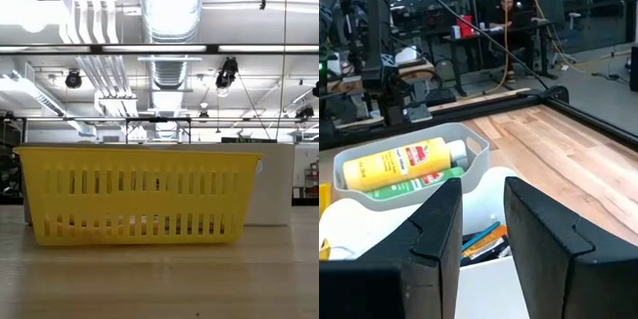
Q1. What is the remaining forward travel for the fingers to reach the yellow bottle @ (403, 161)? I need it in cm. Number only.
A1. 28

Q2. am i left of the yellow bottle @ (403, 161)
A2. Nope.

